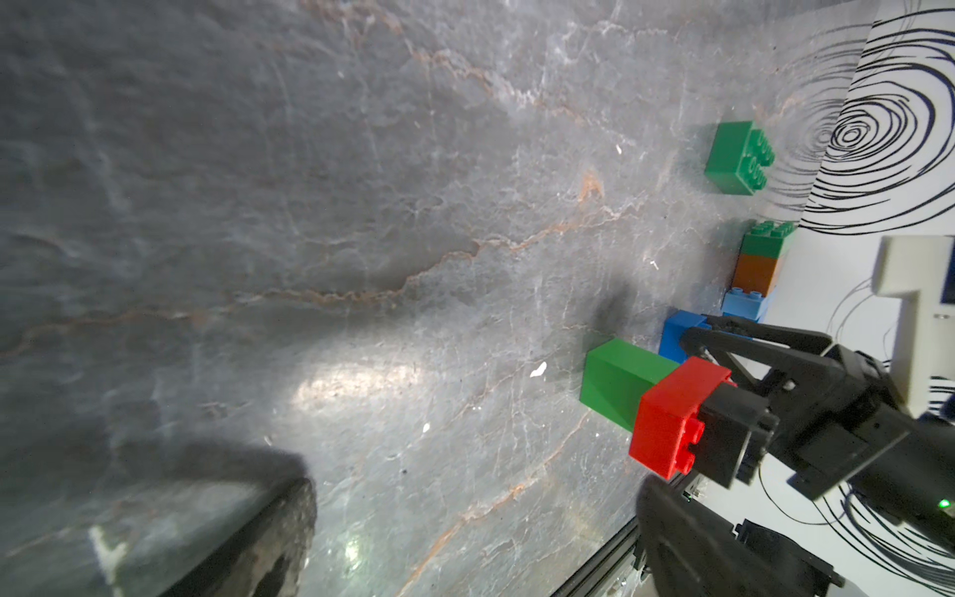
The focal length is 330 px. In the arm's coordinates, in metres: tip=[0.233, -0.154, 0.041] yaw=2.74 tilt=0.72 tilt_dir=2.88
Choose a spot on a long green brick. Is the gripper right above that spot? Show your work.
Long green brick: pixel (734, 160)
Going straight down, the gripper lands at: (412, 425)
Error right in the image: about 0.238 m
Error up in the image: about 0.081 m
Image right, in the arm's axes = (cos(yaw), sin(yaw)) = (cos(2.74), sin(2.74)) = (-0.920, 0.391)
Image up, in the arm's axes = (-sin(yaw), cos(yaw)) = (-0.391, -0.920)
Move = error right * image right + error up * image up = 0.238 * (-0.920, 0.391) + 0.081 * (-0.391, -0.920) = (-0.251, 0.019) m
Target = tip + move = (0.233, -0.154) + (-0.251, 0.019) = (-0.018, -0.135) m
Length of the move = sqrt((-0.251)^2 + 0.019^2) = 0.252 m
Lined up (within 0.02 m)? 0.252 >= 0.02, so no
